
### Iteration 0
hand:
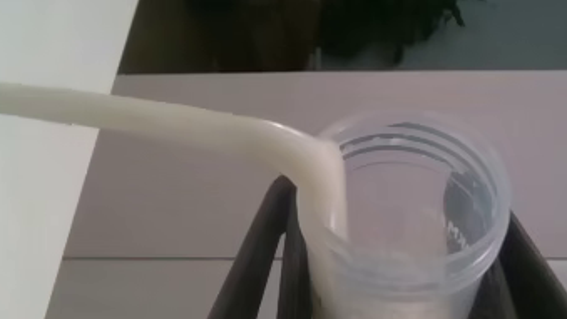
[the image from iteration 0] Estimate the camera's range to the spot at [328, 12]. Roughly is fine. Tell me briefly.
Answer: Its depth is about 4.1m.

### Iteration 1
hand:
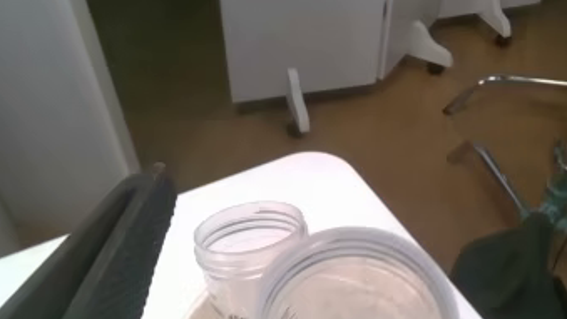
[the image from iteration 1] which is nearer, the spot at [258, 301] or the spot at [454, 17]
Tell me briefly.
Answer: The spot at [258, 301] sits closer.
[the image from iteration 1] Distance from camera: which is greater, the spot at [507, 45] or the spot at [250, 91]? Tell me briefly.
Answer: The spot at [507, 45] sits farther back.
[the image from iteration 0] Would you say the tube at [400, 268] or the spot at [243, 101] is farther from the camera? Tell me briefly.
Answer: That would be the spot at [243, 101].
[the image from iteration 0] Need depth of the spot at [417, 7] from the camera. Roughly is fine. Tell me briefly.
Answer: 4.2m or so.
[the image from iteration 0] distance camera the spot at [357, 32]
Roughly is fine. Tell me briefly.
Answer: I'd say 4.2m.
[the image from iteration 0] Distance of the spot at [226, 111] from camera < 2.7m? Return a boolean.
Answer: True
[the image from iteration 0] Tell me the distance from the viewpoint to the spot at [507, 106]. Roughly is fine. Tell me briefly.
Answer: 1.2m, roughly.
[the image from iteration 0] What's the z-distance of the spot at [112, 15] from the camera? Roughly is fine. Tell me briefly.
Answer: That's 0.4m.
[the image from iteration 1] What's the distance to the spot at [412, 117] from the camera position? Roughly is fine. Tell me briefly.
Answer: I'd say 1.4m.
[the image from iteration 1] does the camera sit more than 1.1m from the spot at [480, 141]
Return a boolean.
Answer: True
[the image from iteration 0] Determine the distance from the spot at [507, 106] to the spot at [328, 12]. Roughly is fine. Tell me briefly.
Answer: Around 3.0m, point to point.
